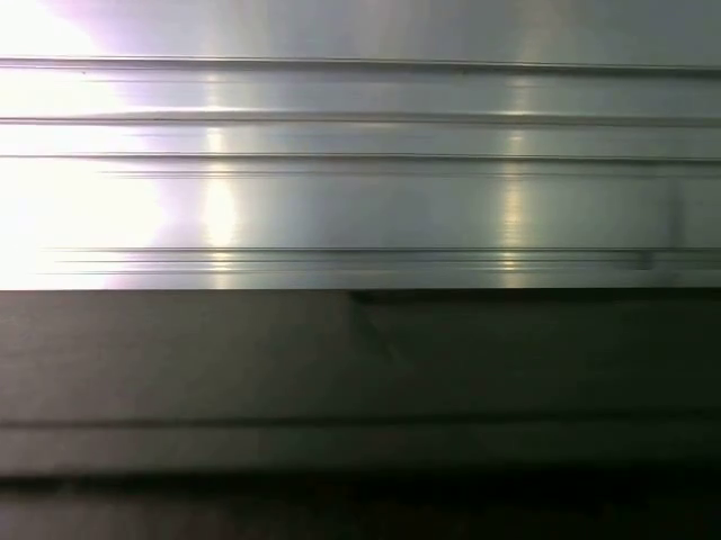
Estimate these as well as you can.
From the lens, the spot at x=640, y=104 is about 20.6 cm away.
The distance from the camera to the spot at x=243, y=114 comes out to 20.2 cm.
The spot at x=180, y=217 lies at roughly 21.1 cm from the camera.
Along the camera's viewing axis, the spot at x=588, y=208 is 21.7 cm out.
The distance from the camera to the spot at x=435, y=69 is 20.1 cm.
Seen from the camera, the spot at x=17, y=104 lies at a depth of 19.9 cm.
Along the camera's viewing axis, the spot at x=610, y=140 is 20.9 cm out.
